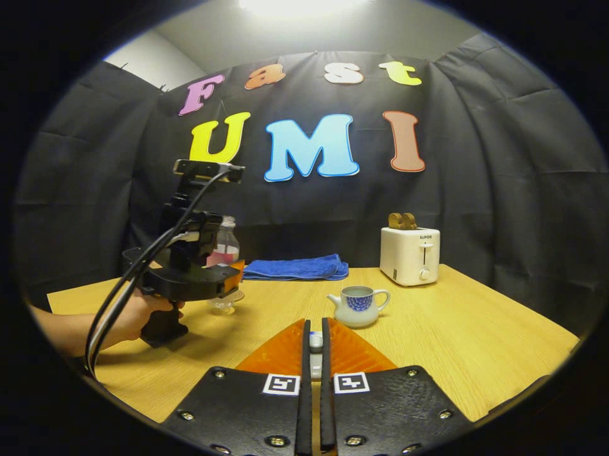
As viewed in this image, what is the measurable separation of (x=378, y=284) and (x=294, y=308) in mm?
254

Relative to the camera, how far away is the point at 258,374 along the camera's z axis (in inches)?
2.55

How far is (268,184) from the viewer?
2.389 ft

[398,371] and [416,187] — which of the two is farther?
[416,187]

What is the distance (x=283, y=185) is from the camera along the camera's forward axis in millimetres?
722

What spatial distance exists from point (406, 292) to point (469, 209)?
0.473 metres

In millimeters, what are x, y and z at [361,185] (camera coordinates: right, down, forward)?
(199, -170, 682)

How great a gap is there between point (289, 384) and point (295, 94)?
1008mm

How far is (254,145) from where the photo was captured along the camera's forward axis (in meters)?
0.734

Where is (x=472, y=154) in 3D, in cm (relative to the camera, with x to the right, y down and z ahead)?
(66.5, -34.2, 55.2)

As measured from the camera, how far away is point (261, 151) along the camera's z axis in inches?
28.74

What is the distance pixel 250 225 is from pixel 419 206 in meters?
0.642

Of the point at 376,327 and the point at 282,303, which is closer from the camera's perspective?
the point at 376,327

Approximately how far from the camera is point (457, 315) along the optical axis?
0.268 meters

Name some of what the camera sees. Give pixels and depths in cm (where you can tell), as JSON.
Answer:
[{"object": "bottle", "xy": [224, 247]}, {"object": "folded blue towel", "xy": [297, 268], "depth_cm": 63.1}, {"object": "wooden table", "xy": [477, 341]}, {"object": "white toaster", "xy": [411, 256], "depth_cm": 44.4}, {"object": "small teapot lid", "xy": [316, 342]}]

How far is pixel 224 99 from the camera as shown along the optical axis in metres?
0.777

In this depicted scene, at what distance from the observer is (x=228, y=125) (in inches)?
29.14

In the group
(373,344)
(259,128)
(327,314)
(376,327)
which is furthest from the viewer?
(259,128)
